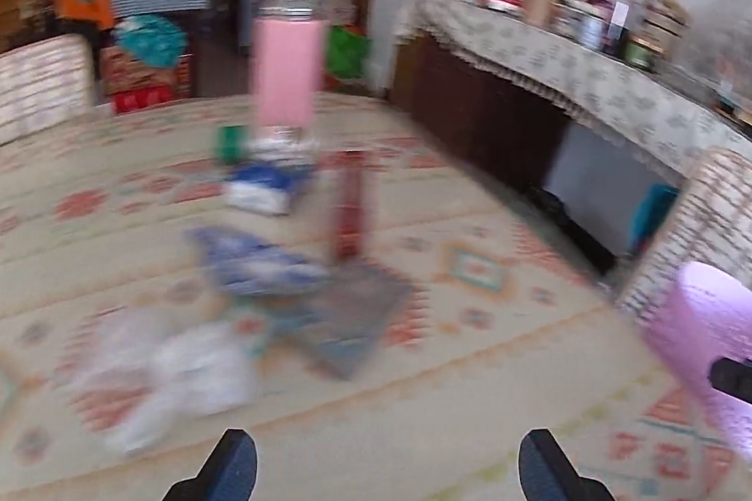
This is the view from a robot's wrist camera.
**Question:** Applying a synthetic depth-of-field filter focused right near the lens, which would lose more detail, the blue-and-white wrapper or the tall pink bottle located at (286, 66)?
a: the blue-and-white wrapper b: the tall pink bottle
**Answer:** b: the tall pink bottle

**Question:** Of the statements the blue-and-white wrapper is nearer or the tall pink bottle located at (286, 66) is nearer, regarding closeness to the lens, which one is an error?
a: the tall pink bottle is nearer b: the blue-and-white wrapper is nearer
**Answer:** a: the tall pink bottle is nearer

